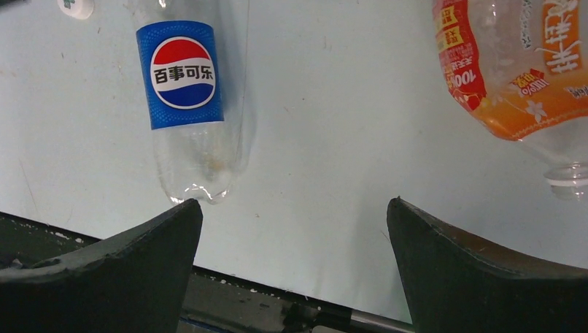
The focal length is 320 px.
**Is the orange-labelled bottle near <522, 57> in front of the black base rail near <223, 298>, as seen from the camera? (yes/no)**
Yes.

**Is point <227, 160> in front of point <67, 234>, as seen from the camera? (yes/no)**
Yes.

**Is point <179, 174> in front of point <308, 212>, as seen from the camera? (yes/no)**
Yes.

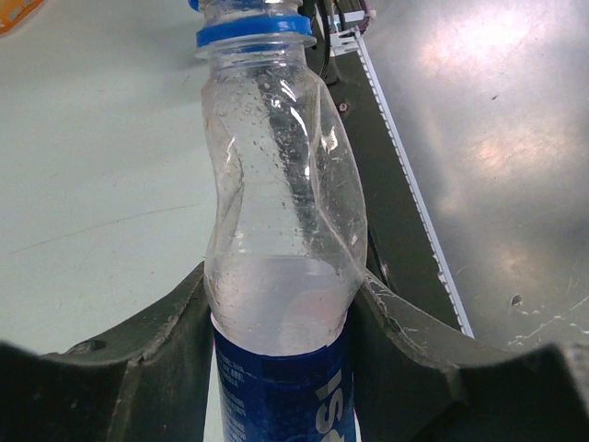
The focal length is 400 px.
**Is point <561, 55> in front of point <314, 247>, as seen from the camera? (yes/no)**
No.

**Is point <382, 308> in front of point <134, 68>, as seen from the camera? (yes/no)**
Yes.

